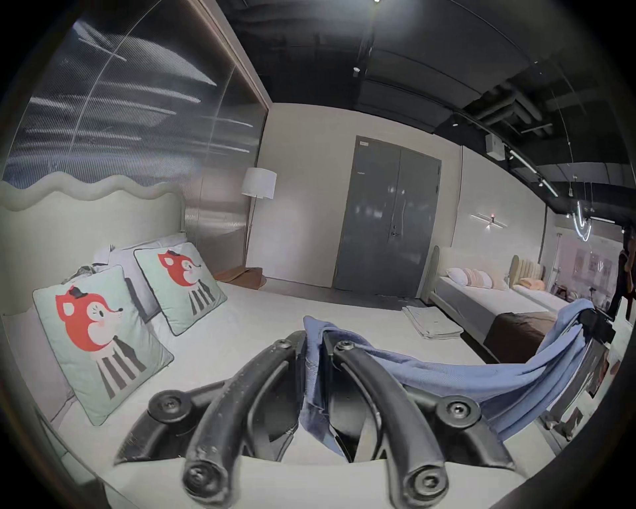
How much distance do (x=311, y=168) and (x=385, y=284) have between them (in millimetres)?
2073

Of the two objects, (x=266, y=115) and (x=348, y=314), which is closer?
(x=348, y=314)

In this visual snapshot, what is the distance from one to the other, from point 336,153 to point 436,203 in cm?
174.0

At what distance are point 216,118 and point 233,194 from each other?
0.904m

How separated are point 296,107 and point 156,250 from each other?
281.4 cm

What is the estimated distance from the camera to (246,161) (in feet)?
7.113

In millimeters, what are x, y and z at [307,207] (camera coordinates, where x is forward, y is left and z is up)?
(2603, 149, 661)

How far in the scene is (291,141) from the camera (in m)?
2.417

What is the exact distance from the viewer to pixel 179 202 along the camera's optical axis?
3.470 feet

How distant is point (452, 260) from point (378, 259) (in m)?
1.211

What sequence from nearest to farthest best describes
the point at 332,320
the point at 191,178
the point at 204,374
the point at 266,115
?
the point at 204,374 < the point at 332,320 < the point at 191,178 < the point at 266,115

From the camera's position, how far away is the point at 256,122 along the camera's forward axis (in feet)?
6.877

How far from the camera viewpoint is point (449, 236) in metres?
2.630

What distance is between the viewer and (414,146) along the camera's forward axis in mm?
2376

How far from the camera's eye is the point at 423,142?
2.355 m

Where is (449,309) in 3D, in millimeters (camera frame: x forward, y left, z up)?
(2047, -1745, -727)

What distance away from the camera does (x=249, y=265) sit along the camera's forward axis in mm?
2756

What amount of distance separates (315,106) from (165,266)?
2906 mm

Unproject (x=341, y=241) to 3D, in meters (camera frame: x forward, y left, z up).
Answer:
(2.699, -0.325, 0.183)

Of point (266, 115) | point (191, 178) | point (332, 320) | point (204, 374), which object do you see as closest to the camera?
point (204, 374)

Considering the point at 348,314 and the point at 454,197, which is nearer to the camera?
the point at 348,314

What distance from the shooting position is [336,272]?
2788 millimetres

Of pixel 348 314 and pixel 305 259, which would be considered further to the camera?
pixel 305 259
